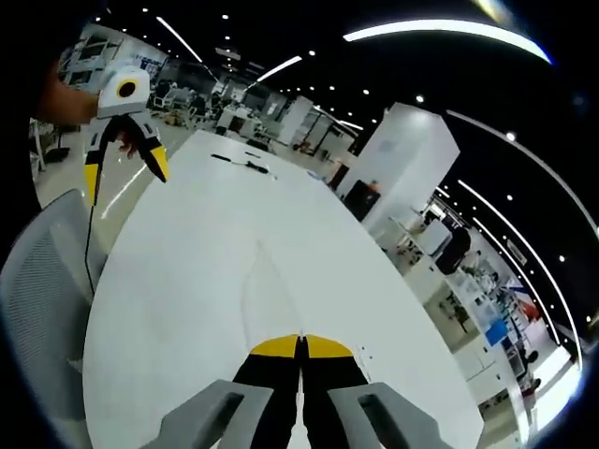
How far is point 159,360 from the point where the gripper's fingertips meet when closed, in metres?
0.271

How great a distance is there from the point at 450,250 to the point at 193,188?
260.0 cm

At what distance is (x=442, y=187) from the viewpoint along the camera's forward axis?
4.699 metres

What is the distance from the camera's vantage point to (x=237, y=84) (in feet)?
16.395

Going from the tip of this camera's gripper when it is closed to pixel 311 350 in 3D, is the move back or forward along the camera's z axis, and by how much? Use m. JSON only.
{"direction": "back", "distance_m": 0.040}

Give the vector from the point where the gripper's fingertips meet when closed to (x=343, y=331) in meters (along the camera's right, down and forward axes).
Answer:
(0.103, 0.180, 0.340)

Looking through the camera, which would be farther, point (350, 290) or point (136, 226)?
point (350, 290)

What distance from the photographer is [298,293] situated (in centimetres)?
50.0

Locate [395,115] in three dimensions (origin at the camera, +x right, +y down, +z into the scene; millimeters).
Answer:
(1386, -1808, 2222)

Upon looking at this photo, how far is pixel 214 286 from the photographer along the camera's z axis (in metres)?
0.380

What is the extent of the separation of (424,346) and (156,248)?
36.26 inches

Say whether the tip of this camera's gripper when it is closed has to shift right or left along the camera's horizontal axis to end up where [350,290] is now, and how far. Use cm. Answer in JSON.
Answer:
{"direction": "right", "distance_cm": 15.7}

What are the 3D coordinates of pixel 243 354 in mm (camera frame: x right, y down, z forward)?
(-98, 202, 299)

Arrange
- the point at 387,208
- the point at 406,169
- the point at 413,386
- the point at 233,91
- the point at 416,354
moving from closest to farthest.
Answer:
the point at 413,386 → the point at 416,354 → the point at 406,169 → the point at 387,208 → the point at 233,91

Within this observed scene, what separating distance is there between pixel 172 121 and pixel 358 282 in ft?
18.546

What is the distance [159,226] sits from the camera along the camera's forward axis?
403 mm

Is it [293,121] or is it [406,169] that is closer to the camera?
[406,169]

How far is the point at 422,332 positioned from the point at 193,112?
6497 millimetres

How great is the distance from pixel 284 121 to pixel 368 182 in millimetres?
4409

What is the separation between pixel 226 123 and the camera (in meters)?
4.552

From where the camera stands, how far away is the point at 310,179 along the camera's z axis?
156.3 cm

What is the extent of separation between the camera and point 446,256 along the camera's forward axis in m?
1.941

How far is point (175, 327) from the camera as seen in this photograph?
0.871 ft

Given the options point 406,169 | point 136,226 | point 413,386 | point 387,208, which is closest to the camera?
point 136,226

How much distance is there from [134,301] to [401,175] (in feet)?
8.755

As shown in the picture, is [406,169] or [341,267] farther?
[406,169]

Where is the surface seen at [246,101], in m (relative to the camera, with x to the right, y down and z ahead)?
(-1.809, -4.752, 5.428)
